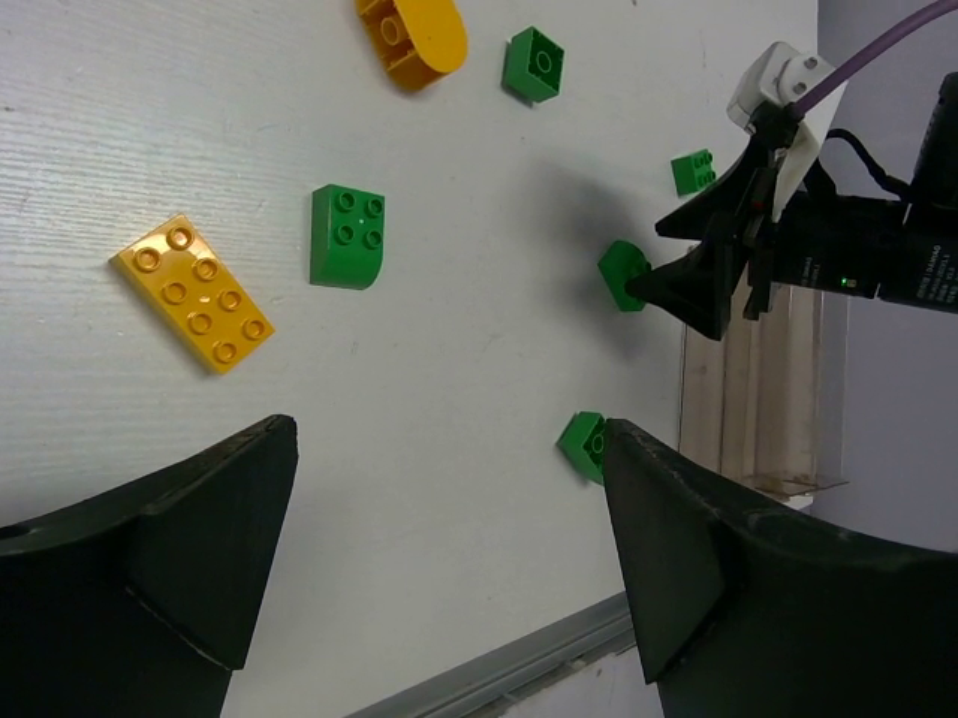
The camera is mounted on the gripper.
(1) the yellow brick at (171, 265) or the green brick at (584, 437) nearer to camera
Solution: the yellow brick
